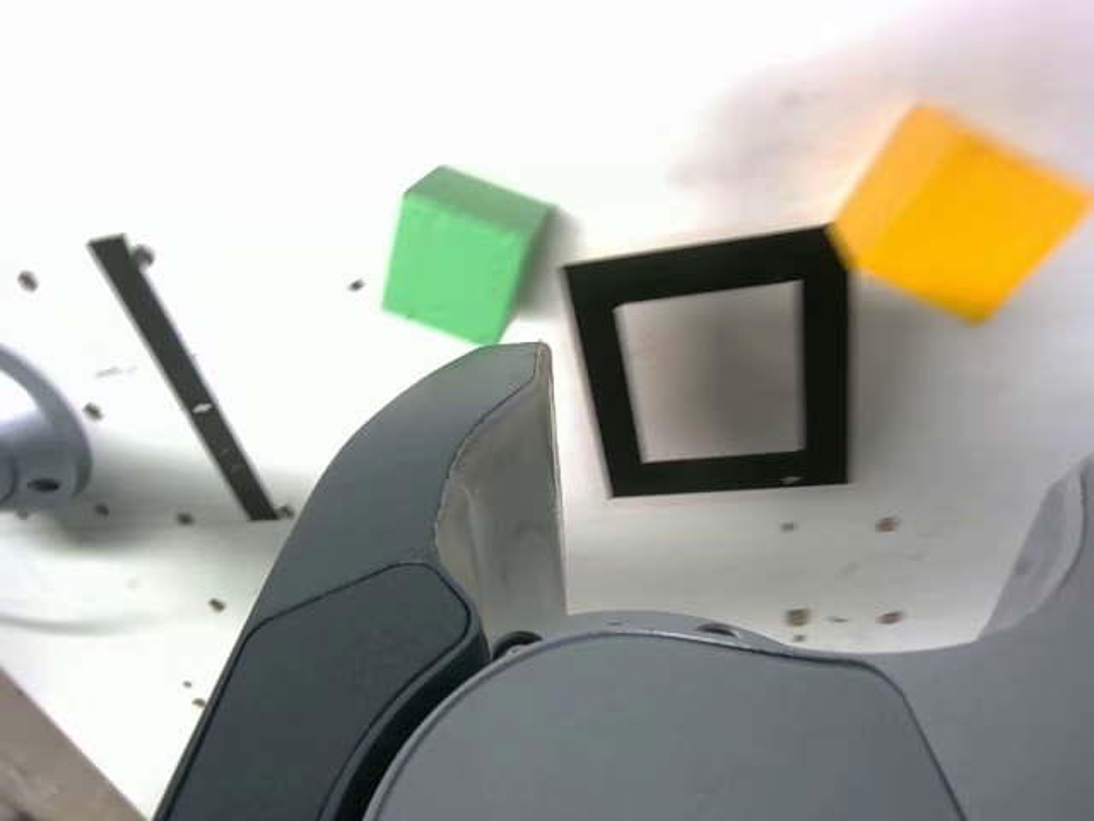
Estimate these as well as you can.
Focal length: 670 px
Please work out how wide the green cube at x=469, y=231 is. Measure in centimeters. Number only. 4.0
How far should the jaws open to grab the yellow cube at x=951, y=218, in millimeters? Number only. 53
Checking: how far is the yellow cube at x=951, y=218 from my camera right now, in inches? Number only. 6.6
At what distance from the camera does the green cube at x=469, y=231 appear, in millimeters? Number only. 195
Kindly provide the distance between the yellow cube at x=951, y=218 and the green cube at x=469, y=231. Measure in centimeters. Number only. 12.8
